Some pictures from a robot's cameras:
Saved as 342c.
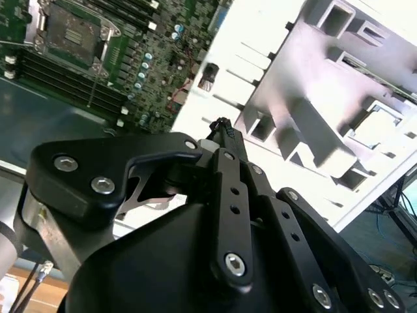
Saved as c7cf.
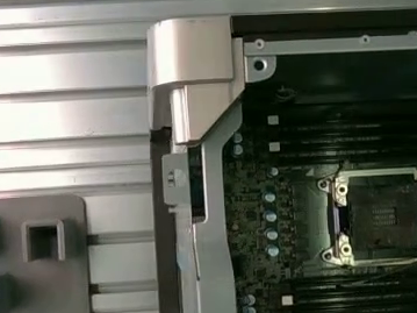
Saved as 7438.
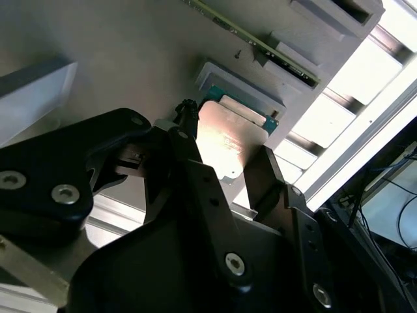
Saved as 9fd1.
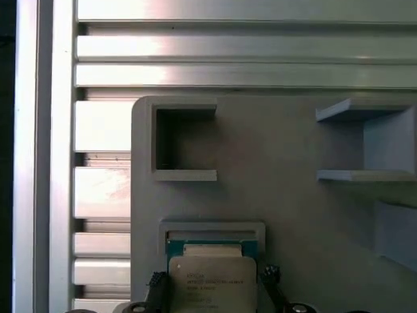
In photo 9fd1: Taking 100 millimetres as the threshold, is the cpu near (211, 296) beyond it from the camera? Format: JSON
{"result": true}
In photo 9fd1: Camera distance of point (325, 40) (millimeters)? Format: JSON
{"result_mm": 195}
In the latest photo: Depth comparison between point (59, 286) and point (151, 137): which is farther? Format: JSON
{"result": "point (59, 286)"}
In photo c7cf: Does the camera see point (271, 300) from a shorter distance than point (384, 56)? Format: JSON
{"result": false}
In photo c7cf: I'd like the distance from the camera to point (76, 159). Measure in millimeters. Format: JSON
{"result_mm": 369}
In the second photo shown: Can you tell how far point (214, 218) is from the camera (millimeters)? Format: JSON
{"result_mm": 222}
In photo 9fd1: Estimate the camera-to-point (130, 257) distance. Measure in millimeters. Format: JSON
{"result_mm": 181}
